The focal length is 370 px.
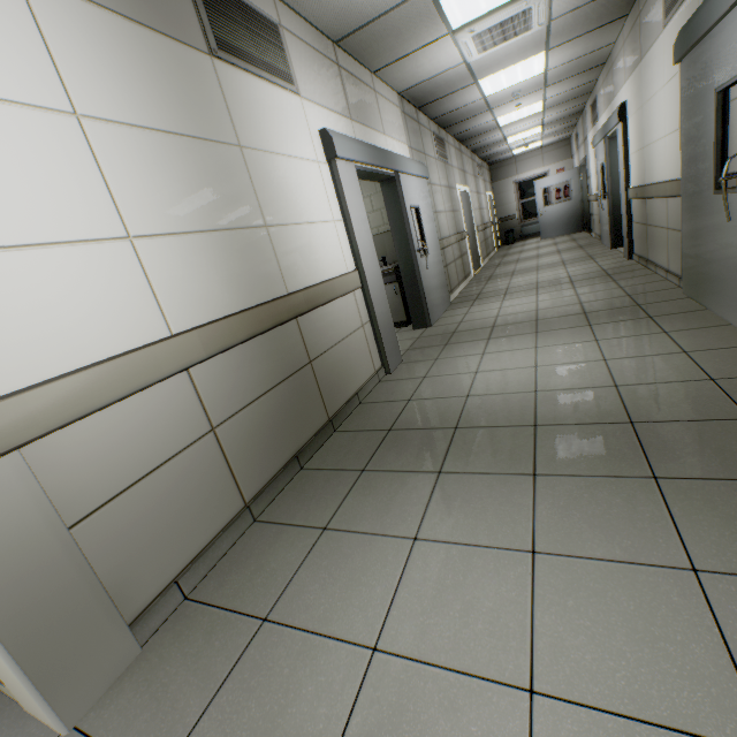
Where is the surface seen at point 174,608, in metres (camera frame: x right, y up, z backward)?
(-0.88, -1.09, -1.67)

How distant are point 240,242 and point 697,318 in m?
3.81

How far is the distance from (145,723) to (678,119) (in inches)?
232

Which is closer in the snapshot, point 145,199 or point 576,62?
point 145,199

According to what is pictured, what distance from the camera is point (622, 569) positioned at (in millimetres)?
1312

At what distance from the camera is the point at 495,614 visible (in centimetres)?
128

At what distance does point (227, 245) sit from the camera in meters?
2.20

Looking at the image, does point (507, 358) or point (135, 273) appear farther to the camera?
point (507, 358)

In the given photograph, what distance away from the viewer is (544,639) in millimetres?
1167

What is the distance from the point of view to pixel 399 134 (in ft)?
17.4

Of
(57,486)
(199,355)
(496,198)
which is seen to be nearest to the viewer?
(57,486)

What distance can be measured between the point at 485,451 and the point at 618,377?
1239 millimetres

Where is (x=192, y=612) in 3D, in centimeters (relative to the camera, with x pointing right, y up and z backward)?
(-78, -108, -164)

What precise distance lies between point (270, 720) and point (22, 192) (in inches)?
78.7

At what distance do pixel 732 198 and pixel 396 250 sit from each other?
3.44m

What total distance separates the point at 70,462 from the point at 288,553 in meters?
1.02

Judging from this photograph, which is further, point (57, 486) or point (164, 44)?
point (164, 44)

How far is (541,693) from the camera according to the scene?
3.41 feet

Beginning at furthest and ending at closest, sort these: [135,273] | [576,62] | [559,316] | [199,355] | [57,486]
1. [576,62]
2. [559,316]
3. [199,355]
4. [135,273]
5. [57,486]

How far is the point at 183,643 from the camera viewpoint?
1.50 meters

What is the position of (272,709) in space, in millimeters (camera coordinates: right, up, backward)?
(-308, -1094, -1181)

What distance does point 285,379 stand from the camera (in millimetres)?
2535

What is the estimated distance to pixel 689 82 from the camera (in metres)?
3.17
